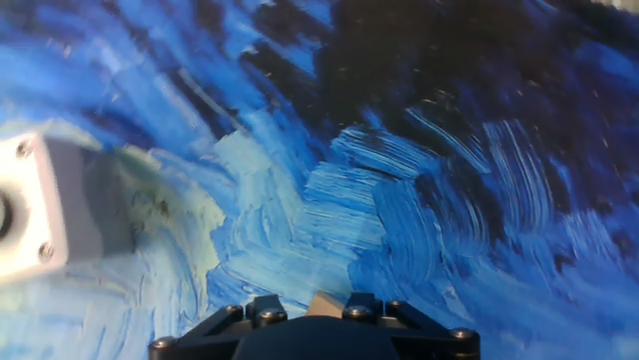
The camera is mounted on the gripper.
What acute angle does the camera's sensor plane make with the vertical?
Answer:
Roughly 84°
